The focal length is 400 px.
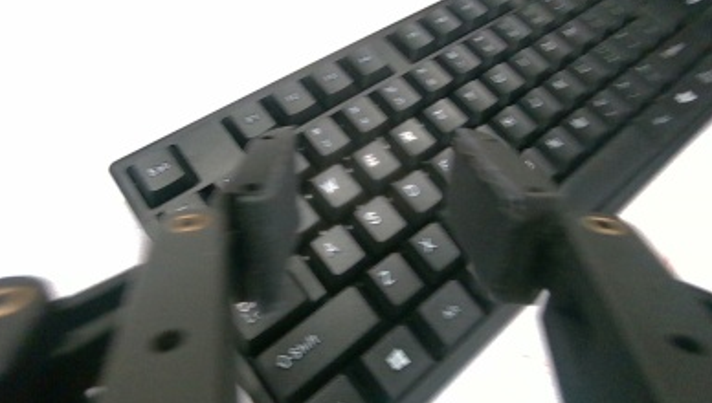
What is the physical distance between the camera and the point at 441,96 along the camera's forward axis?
17.2 centimetres

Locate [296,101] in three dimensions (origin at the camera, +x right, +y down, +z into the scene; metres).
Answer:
(-0.023, -0.039, 0.155)

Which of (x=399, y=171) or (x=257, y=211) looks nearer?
(x=257, y=211)

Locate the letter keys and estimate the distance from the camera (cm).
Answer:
(375,151), 15.1 cm

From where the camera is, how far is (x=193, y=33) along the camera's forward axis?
0.623 feet

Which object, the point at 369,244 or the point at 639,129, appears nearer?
the point at 369,244

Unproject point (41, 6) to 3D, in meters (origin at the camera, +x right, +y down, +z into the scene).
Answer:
(-0.149, -0.093, 0.183)

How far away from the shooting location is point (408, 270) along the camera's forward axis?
0.134 meters

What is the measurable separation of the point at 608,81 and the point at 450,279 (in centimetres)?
13.4

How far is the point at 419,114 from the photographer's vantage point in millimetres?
165

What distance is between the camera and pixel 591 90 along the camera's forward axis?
0.186m

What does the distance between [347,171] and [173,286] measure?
0.310 feet

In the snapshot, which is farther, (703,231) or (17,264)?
(703,231)

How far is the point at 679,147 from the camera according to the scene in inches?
7.29

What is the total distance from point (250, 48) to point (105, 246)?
0.111m

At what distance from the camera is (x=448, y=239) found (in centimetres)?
14.1

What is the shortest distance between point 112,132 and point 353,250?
11.2 centimetres

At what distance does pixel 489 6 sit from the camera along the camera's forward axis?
0.198 m
